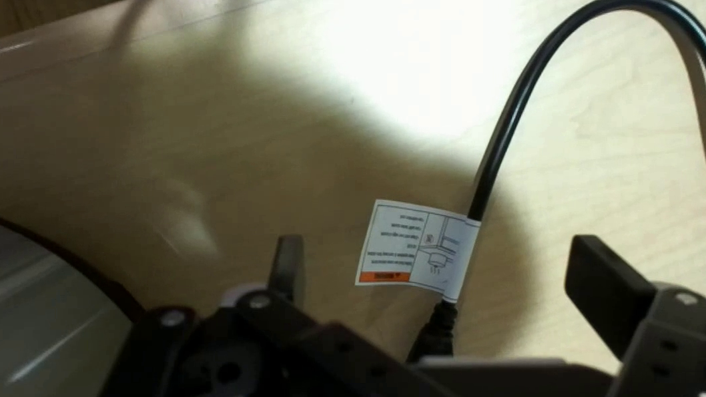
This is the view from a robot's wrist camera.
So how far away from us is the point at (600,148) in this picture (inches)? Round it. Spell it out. ten inches
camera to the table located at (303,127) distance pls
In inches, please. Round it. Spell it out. ten inches
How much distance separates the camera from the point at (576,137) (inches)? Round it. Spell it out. ten inches
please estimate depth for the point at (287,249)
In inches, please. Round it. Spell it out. six inches
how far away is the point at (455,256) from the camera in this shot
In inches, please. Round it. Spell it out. ten inches
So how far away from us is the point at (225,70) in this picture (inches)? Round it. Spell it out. ten inches
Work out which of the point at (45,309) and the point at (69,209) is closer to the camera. the point at (45,309)
